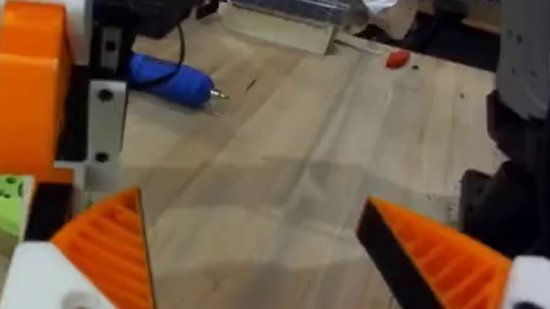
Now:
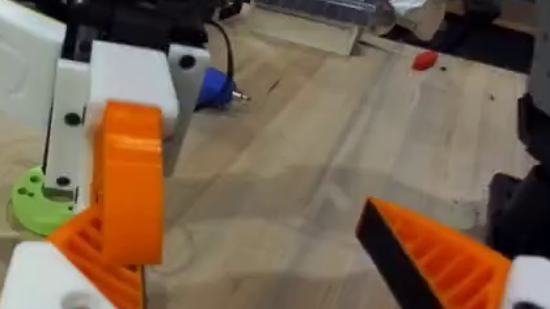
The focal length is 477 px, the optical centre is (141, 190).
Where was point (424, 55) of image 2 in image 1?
[397, 54]
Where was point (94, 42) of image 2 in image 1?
moved
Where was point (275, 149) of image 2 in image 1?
[253, 148]
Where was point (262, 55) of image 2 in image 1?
[239, 54]
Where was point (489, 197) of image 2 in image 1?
[460, 192]
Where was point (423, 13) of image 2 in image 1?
[395, 12]
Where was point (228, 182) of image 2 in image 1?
[207, 181]
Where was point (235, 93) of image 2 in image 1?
[212, 92]
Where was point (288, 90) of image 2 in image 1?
[265, 89]
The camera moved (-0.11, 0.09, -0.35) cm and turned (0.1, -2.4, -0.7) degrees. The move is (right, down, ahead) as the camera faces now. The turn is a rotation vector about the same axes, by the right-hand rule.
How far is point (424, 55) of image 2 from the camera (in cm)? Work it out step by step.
In image 1: (397, 54)
Lens distortion: small
With the camera's turn undone = (397, 54) rotated by (-0.1, 2.4, 0.7) degrees = (425, 55)
Disparity in x = 425 - 424 = 1 px, too small to triangulate
Estimated depth ≈ 78.3 cm
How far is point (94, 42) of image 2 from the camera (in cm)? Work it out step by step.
In image 1: it moved, so can't triangulate
Estimated depth ≈ 21.2 cm
